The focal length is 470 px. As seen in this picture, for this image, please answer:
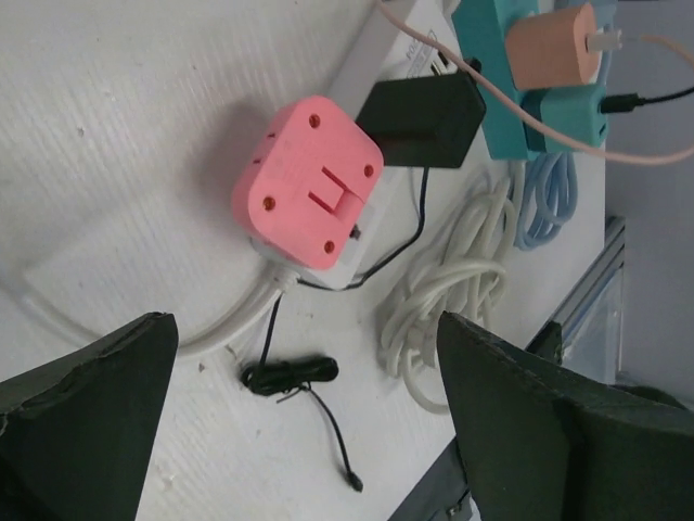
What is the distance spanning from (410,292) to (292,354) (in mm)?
106

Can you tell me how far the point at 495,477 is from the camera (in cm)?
10.4

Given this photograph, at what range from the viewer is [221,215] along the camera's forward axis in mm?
217

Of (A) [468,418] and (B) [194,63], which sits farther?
(B) [194,63]

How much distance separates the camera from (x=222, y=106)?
0.680 ft

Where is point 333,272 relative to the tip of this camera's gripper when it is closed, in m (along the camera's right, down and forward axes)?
(0.006, -0.014, 0.085)

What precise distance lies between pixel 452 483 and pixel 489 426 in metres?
0.389

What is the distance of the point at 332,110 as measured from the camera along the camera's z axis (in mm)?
196

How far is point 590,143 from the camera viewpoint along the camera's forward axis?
1.056 ft

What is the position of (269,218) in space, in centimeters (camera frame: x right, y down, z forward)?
(-3.1, -1.6, 18.4)

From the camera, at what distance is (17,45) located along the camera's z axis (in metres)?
0.148

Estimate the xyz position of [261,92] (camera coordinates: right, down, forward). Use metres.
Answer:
(-0.040, -0.079, 0.220)

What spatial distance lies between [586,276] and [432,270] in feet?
1.185

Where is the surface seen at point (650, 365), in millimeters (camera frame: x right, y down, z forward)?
(466, 162, 756)

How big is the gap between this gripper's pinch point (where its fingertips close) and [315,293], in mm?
122

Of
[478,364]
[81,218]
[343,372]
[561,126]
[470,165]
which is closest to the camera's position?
[478,364]

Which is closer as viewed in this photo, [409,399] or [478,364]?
[478,364]

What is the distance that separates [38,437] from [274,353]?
7.33 inches

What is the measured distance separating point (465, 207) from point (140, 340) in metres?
0.291

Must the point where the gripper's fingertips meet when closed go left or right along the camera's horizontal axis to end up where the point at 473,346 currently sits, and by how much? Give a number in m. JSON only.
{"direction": "right", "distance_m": 0.044}

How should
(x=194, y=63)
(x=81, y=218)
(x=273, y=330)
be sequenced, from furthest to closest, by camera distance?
(x=273, y=330)
(x=194, y=63)
(x=81, y=218)

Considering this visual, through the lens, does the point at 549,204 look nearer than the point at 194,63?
No

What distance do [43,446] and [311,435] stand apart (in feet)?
0.766

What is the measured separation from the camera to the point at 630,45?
0.537 metres

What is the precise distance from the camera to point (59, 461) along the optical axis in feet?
0.253

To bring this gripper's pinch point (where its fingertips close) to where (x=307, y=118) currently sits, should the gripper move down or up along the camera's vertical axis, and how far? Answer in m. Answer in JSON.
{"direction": "up", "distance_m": 0.077}

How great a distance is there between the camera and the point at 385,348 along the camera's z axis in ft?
1.045
